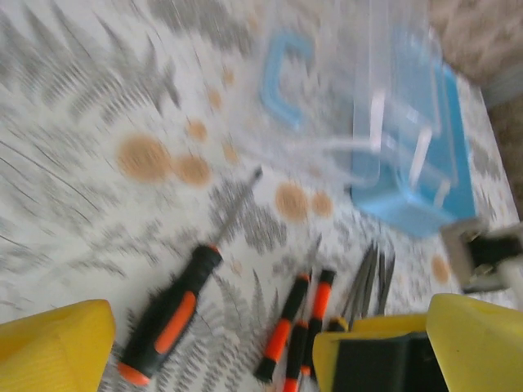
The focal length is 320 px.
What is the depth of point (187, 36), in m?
0.314
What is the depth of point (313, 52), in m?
0.423
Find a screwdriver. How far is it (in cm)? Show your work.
Location: (328, 275)
Edge pixels: (307, 374), (328, 269)
Span in pixels = √((328 − 307)² + (374 − 269)²) = 107 px
True span ≈ 9.5 cm
Distance = focal length × true span ÷ span in pixels = 320 × 9.5 ÷ 107 = 28.4 cm
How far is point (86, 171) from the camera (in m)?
0.226
